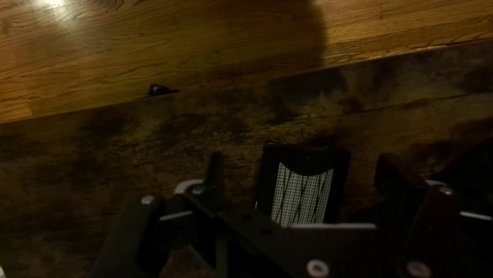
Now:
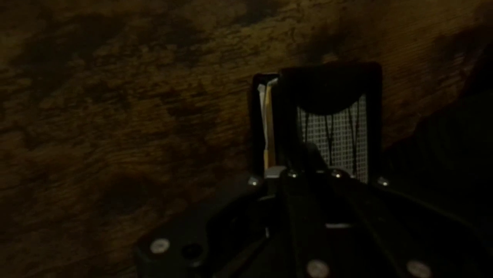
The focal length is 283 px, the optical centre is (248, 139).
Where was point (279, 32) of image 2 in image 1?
[293, 130]
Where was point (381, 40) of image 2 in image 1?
[366, 142]
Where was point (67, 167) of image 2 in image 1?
[171, 184]
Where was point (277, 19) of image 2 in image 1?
[293, 123]
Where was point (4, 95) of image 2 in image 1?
[149, 146]
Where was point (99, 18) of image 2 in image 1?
[195, 115]
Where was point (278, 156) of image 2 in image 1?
moved
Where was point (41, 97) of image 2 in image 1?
[164, 150]
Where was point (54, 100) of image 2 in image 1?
[169, 152]
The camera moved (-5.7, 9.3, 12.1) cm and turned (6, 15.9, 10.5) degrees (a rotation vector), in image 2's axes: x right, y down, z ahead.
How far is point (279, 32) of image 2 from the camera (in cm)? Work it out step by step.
In image 1: (293, 130)
Lens distortion: small
With the camera's turn undone = (293, 130) rotated by (-6, -15.9, -10.5) degrees = (215, 159)
Shift in y = 159 − 32 = 127 px
Pixels from centre = 159 − 139 = 20 px
Depth = (focal length × move down − pixels from centre × move ahead) ÷ shift = (283 × 9.3 − 20 × 12.1) ÷ 127 = (2631.9 − 242) ÷ 127 = 2389.9 ÷ 127 = 18.8 cm
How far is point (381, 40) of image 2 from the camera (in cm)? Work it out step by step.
In image 1: (366, 142)
Lens distortion: small
With the camera's turn undone = (366, 142) rotated by (-6, -15.9, -10.5) degrees = (283, 157)
Shift in y = 157 − 40 = 117 px
Pixels from centre = 157 − 139 = 18 px
Depth = (focal length × move down − pixels from centre × move ahead) ÷ shift = (283 × 9.3 − 18 × 12.1) ÷ 117 = (2631.9 − 217.8) ÷ 117 = 2414.1 ÷ 117 = 20.6 cm
